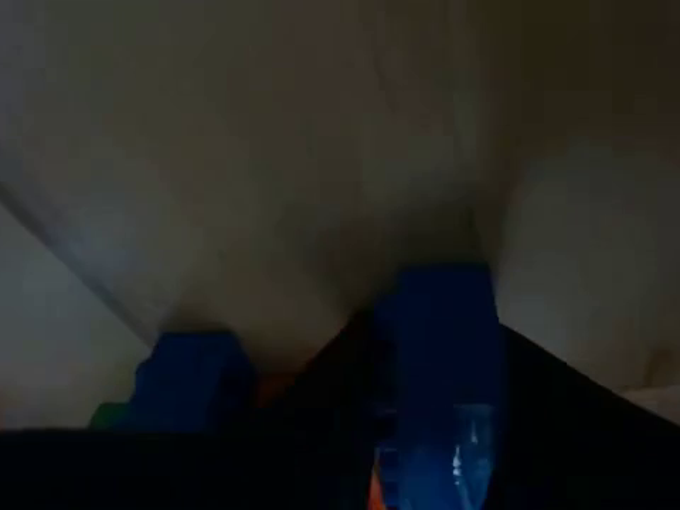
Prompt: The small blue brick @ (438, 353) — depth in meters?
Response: 0.082

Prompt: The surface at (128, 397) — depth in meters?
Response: 0.142

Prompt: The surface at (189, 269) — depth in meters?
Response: 0.102

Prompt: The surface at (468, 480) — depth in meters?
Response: 0.084

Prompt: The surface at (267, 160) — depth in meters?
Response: 0.082

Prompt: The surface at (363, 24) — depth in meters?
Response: 0.065

